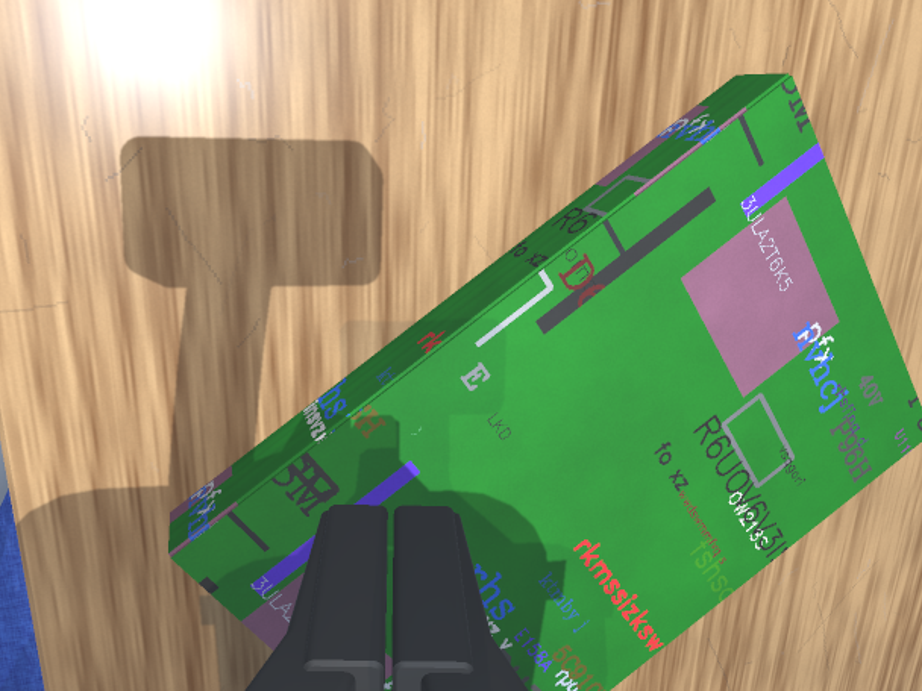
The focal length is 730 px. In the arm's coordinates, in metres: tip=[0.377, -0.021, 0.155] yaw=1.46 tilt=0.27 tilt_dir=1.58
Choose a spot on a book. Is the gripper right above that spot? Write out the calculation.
Book: pixel (604, 406)
Where the gripper would land: (303, 349)
Error right in the picture: about 0.091 m
Error up in the picture: about -0.018 m
Picture right, in the arm's axes = (cos(yaw), sin(yaw)) = (cos(1.46), sin(1.46)) = (0.111, 0.994)
Picture up, in the arm's axes = (-sin(yaw), cos(yaw)) = (-0.994, 0.111)
Move = error right * picture right + error up * picture up = 0.091 * (0.111, 0.994) + (-0.018) * (-0.994, 0.111) = (0.028, 0.088) m
Target = tip + move = (0.377, -0.021) + (0.028, 0.088) = (0.405, 0.067) m
Distance to move = sqrt(0.028^2 + 0.088^2) = 0.092 m
Lined up (within 0.02 m)? 0.092 >= 0.02, so no
